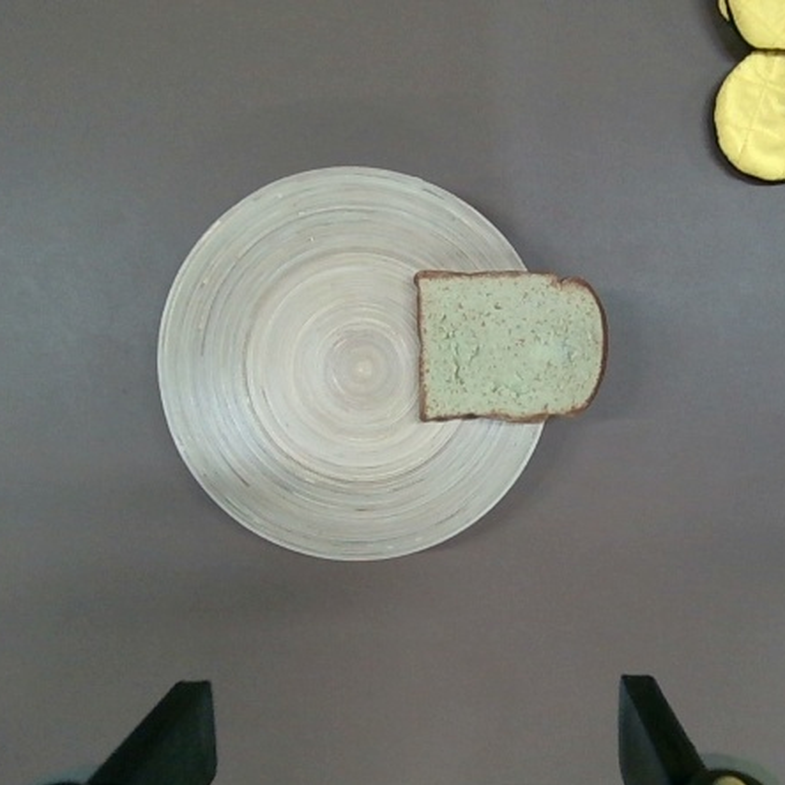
Q1. left or right of the jaws: the plate located at x=287, y=331
A1. left

Q2. Give the straight-line distance between the bread located at x=511, y=340 and the tool tip.
A2. 0.367 metres

Q3. Tool tip moves 0.8 metres along its heading. Still short of the plate located at x=287, y=331 afterwards? Yes or no?
A3. no

Q4. How far should the fingers shift up or down, in the wrist frame, to be in line with the plate located at x=287, y=331?
A4. up by 0.109 metres

